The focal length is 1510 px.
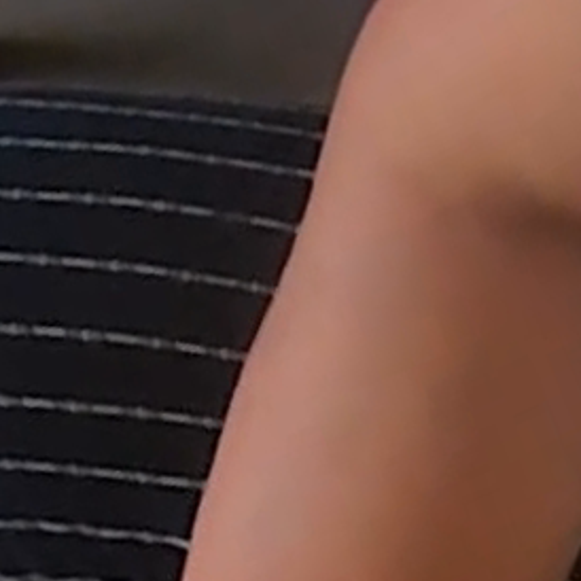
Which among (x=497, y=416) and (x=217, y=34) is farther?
(x=217, y=34)

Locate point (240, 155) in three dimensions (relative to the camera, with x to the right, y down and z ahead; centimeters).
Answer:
(-1.2, -3.3, 37.3)

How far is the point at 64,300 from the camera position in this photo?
13.74 inches

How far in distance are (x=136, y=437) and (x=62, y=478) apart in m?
0.02

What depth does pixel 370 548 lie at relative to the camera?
0.963ft

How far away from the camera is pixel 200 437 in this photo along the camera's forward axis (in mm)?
354

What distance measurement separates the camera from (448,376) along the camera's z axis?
0.29 meters

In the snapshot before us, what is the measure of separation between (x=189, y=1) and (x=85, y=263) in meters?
0.62

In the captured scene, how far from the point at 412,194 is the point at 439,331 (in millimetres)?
27

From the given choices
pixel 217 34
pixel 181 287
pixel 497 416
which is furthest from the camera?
pixel 217 34

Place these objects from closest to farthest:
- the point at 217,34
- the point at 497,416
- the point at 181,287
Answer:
1. the point at 497,416
2. the point at 181,287
3. the point at 217,34

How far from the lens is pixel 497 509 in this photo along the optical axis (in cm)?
30.3

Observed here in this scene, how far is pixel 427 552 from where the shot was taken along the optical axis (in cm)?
29.7

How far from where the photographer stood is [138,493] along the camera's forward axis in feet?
1.17

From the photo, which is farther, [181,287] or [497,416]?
[181,287]

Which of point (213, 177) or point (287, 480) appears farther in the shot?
point (213, 177)

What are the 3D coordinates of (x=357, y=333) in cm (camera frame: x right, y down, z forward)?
(1.3, 0.8, 29.8)

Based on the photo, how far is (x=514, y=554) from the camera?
1.013 feet

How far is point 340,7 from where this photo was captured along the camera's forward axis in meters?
1.02

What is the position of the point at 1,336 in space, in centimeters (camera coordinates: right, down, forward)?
(-6.5, 1.0, 34.6)

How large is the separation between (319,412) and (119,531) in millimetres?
78

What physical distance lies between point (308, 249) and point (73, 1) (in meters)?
0.63

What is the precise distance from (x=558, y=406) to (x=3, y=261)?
131mm
